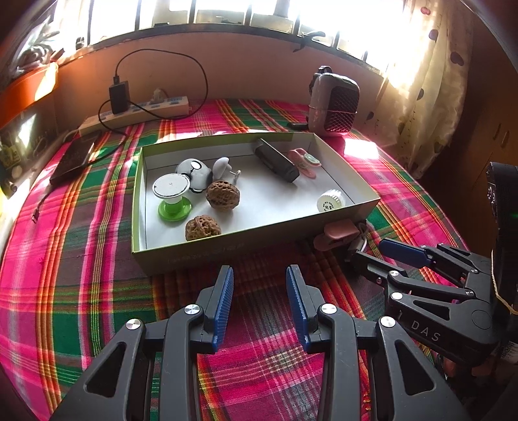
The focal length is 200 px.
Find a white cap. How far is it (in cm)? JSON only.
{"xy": [330, 201], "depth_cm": 19.1}
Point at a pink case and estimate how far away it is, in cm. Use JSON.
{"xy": [337, 231], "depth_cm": 16.7}
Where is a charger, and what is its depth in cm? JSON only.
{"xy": [119, 97], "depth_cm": 27.5}
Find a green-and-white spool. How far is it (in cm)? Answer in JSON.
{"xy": [172, 199], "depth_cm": 15.6}
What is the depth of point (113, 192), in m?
0.19
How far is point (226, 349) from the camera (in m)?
0.11
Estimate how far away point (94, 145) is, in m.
0.25
